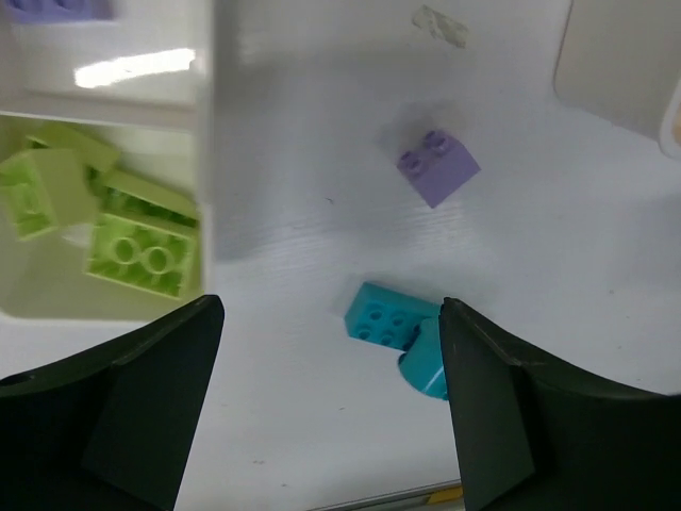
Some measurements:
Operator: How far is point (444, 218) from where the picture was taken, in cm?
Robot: 25.8 cm.
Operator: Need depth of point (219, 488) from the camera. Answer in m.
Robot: 0.356 m.
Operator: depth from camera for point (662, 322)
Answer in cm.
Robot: 33.1 cm.
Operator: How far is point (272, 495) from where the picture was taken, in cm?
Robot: 37.1 cm.
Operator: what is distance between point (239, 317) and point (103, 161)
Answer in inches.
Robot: 4.9 in.
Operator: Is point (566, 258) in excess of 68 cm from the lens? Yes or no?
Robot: No.
